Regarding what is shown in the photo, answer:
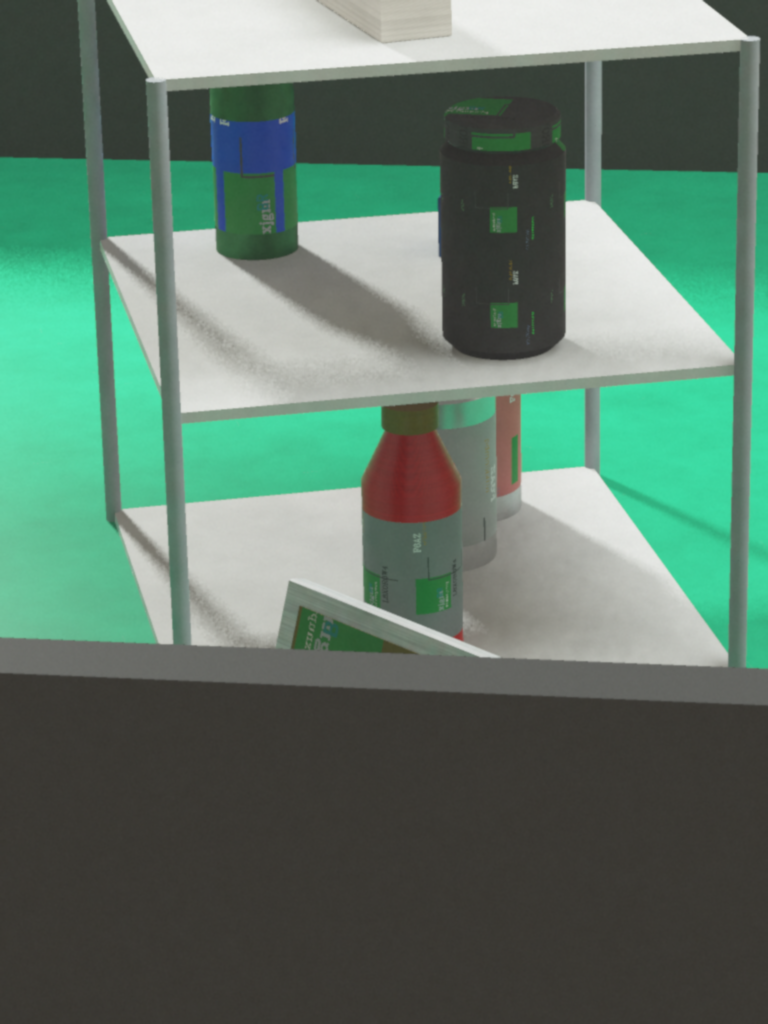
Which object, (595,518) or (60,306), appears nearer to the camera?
(595,518)

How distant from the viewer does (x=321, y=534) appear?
194.0 centimetres

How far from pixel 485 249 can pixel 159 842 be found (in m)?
0.918

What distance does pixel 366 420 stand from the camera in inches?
83.93

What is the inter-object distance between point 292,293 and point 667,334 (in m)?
0.213

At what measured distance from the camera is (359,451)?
2081 millimetres

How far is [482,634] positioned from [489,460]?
4.65 inches

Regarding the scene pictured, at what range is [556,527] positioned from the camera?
194.2 cm

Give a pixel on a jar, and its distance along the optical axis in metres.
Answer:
(503,228), 1.676 metres

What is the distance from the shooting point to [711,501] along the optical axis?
1991 millimetres

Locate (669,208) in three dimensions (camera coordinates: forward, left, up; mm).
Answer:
(2551, -217, 231)

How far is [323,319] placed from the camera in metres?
1.775

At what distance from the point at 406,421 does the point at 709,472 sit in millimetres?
367

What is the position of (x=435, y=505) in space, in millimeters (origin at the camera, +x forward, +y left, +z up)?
(1729, -27, 3)

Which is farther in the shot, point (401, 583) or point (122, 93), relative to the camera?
point (122, 93)

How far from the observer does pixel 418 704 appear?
0.771 metres

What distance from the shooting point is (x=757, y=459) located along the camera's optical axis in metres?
2.054

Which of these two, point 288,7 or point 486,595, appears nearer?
point 288,7
